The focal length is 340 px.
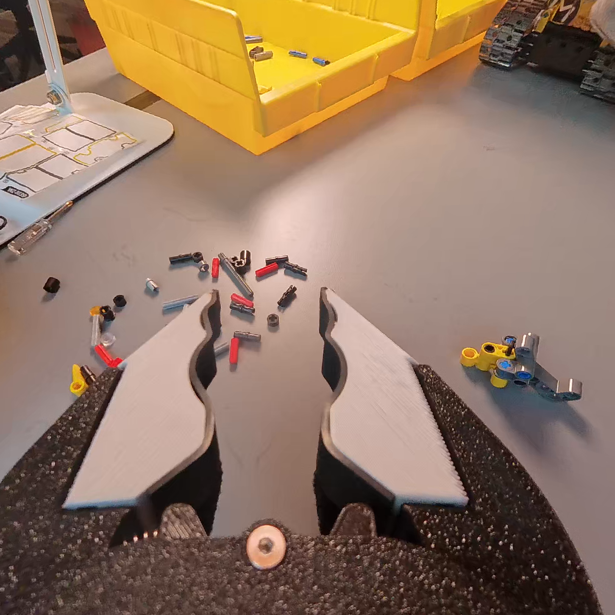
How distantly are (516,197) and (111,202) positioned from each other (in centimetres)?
32.7

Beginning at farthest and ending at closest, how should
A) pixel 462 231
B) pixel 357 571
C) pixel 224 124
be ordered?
pixel 224 124
pixel 462 231
pixel 357 571

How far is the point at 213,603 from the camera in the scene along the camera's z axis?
0.139 feet

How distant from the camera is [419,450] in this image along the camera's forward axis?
72 mm

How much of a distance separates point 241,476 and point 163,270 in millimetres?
149

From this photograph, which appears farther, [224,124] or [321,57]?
[321,57]

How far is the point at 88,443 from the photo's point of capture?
6.6cm

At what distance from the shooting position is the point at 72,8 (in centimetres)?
219.5

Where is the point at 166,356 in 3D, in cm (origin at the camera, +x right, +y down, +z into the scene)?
(-4.1, 1.4, 9.4)

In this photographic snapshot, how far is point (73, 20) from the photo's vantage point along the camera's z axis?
181.1 centimetres

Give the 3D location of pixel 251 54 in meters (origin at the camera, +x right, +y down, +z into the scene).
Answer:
(-0.072, -0.306, 0.435)

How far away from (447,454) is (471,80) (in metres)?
0.472

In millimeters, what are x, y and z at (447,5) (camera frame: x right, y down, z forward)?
(185, -404, 511)

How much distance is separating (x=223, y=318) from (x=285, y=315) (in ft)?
0.128

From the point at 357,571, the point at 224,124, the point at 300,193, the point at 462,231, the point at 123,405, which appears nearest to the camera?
the point at 357,571

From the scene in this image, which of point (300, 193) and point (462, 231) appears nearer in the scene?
point (462, 231)

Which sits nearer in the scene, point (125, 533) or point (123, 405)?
point (125, 533)

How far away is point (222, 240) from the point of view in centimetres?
25.4

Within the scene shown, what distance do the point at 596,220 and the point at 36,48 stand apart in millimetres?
2826

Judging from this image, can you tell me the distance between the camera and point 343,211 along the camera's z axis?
0.278m

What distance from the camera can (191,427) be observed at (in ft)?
0.237

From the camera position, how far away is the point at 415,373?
0.311ft

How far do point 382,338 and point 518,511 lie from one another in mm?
55
